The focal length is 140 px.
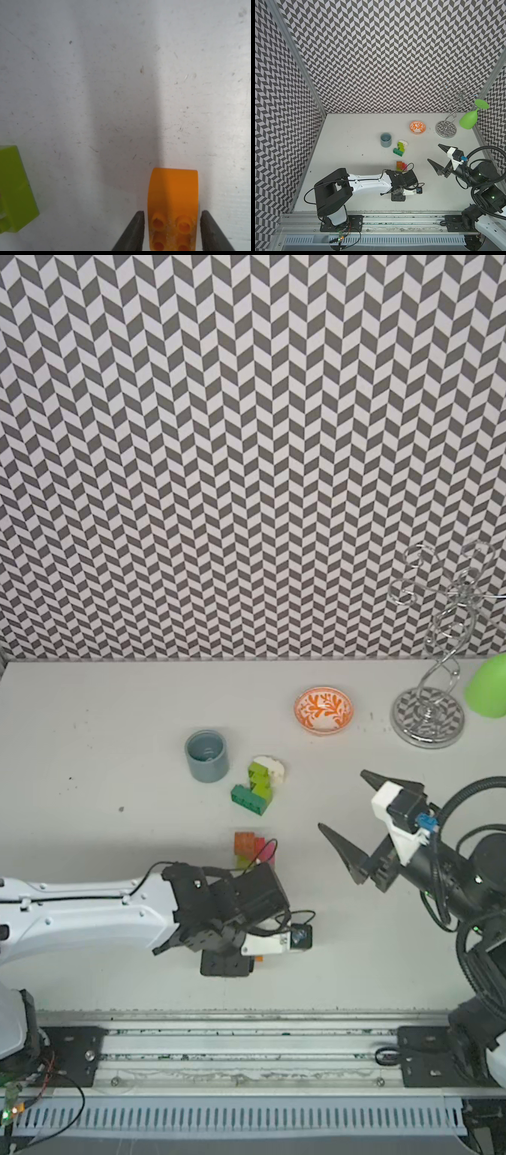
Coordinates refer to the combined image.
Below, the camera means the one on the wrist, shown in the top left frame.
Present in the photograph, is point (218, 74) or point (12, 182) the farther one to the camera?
point (12, 182)

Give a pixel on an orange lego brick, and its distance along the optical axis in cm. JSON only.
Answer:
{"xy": [173, 195], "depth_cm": 7.4}

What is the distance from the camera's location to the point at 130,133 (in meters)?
0.098

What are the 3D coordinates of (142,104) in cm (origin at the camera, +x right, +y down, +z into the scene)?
(1.2, -1.2, 9.0)

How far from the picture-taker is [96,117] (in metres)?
0.105

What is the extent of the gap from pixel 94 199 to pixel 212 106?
113 mm

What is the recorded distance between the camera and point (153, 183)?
82 mm

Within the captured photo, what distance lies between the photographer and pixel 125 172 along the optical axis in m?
0.106

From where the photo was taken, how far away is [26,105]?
0.125 m

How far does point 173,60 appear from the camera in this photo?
7.7cm

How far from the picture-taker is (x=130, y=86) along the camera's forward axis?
91 millimetres

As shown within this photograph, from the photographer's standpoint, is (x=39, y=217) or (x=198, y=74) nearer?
(x=198, y=74)

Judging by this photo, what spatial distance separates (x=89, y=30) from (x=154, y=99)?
52 mm

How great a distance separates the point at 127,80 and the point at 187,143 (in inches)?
2.07

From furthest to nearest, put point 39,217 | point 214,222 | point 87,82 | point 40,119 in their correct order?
point 39,217
point 40,119
point 87,82
point 214,222

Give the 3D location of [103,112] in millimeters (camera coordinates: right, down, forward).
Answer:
(-13, -8, 102)

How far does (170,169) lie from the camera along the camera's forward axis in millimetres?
89

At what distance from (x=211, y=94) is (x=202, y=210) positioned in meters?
0.077
